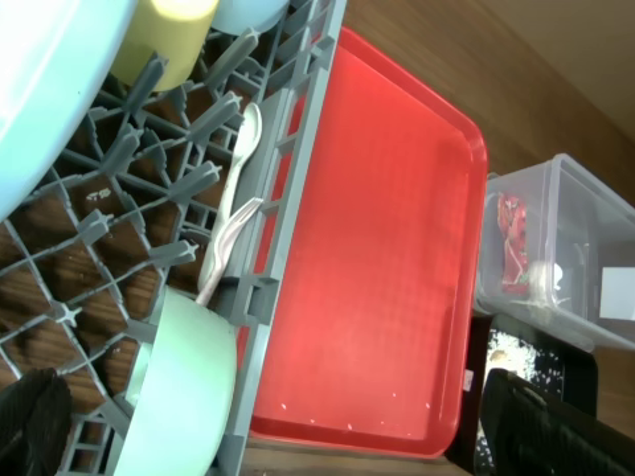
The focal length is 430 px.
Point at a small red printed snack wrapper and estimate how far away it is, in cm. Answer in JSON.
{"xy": [511, 205], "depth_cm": 50.9}
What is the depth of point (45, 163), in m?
0.154
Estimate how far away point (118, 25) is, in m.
0.151
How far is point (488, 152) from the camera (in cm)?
58.1
